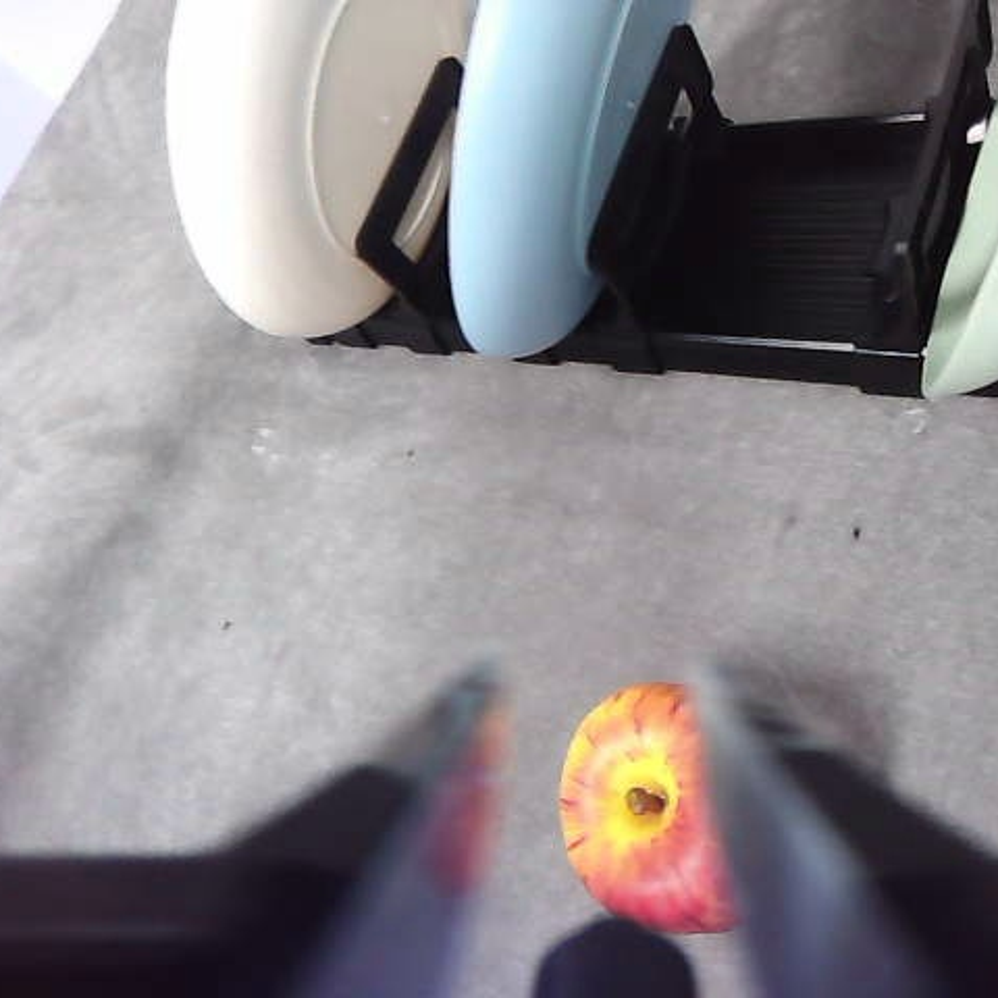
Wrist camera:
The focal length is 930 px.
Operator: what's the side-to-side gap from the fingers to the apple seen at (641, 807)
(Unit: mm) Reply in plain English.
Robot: Centering the tool tip on the apple seen at (641, 807) calls for a sideways translation of 12 millimetres right.
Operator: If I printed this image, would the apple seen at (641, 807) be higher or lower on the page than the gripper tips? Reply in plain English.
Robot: The apple seen at (641, 807) is lower in the image.
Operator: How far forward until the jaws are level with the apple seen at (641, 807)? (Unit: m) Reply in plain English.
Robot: Only counting the approach direction, the apple seen at (641, 807) is forward of the fingertip plane by 0.095 metres.
